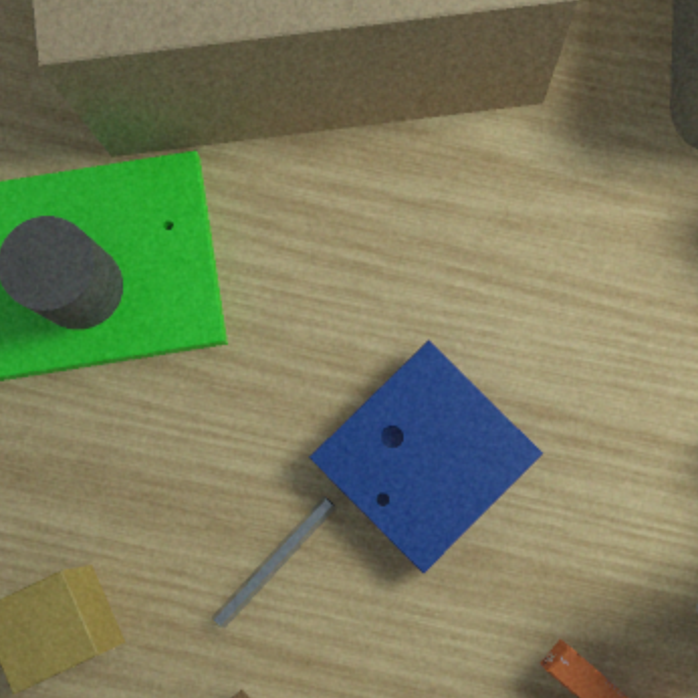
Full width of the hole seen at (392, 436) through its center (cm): 0.9 centimeters
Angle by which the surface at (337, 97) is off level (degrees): 90 degrees
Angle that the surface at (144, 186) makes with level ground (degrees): 0 degrees
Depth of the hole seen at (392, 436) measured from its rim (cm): 0.7 centimeters
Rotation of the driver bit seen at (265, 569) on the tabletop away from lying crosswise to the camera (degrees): 47 degrees
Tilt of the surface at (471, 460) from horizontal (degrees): 0 degrees
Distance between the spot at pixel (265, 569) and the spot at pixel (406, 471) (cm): 6.9 centimeters
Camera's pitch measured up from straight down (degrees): 11 degrees
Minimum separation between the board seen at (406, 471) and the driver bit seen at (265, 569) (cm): 0.6 centimeters
